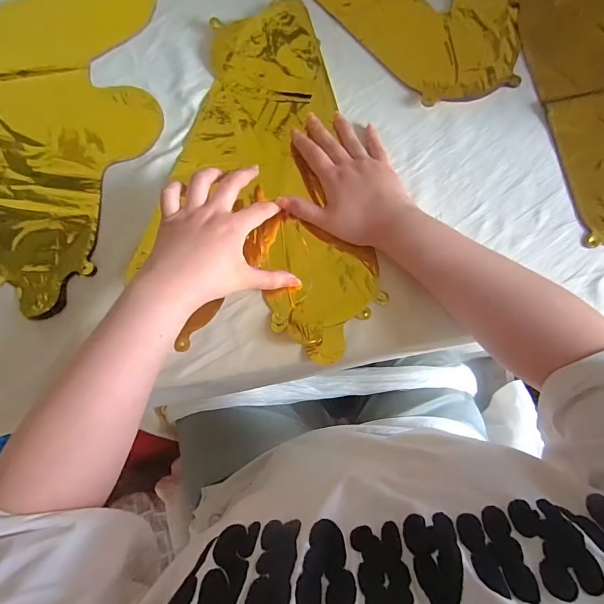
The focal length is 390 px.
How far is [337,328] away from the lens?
403 mm

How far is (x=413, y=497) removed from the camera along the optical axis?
26.5 centimetres

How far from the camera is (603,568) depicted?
18.2 cm

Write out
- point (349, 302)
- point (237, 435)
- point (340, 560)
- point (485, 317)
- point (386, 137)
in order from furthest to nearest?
1. point (237, 435)
2. point (386, 137)
3. point (349, 302)
4. point (485, 317)
5. point (340, 560)

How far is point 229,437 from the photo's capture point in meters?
0.627

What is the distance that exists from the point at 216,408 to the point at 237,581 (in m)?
0.422

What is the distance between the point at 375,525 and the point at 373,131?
403mm

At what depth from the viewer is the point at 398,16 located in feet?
1.657

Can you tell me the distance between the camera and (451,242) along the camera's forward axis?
14.34 inches

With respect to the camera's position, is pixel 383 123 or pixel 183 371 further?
pixel 383 123

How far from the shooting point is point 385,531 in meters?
0.248

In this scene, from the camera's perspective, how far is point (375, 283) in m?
0.415

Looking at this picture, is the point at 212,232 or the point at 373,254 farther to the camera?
the point at 373,254

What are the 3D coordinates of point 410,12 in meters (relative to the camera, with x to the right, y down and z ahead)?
(0.140, -0.360, 0.502)

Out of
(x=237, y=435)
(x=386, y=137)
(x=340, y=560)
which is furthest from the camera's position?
(x=237, y=435)

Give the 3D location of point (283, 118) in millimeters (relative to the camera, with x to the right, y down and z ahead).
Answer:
(-17, -213, 477)

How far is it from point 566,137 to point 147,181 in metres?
0.489

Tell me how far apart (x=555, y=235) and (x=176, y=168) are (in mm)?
434

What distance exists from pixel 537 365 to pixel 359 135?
313mm

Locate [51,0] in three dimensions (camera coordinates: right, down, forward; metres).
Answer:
(-0.311, -0.378, 0.555)

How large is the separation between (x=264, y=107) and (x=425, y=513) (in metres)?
0.457

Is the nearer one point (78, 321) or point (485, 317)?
point (485, 317)

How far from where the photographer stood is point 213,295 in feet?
1.225
